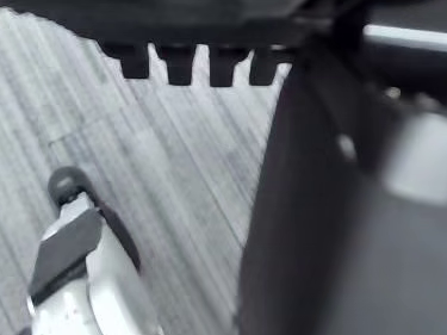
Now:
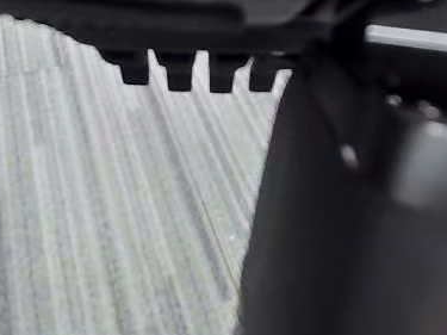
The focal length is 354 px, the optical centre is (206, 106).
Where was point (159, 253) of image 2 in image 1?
[45, 57]
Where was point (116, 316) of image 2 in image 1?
[17, 102]
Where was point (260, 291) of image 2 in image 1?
on the gripper
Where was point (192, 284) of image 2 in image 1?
[76, 76]
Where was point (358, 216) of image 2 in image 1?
on the gripper
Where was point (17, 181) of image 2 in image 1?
out of view
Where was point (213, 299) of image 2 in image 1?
[94, 84]
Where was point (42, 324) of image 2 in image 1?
out of view
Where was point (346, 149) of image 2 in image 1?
on the gripper
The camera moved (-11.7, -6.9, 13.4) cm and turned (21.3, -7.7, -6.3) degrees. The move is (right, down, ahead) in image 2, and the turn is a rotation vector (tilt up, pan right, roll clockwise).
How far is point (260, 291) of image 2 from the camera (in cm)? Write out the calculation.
Same point in image 1: it moves with the camera, so can't triangulate
Estimated depth ≈ 6.2 cm
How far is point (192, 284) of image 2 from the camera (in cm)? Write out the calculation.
Same point in image 1: (76, 76)
Lens distortion: small
Without the rotation = (76, 76) rotated by (-21.3, 7.7, 6.3) degrees = (122, 197)
Shift in y = 197 − 284 = -87 px
Pixels from centre = 197 − 106 = 91 px
Depth = (focal length × move down − pixels from centre × move ahead) ÷ shift = (354 × (-6.9) − 91 × 13.4) ÷ (-87) = (-2442.6 − 1219.4) ÷ (-87) = -3662 ÷ (-87) = 42.1 cm
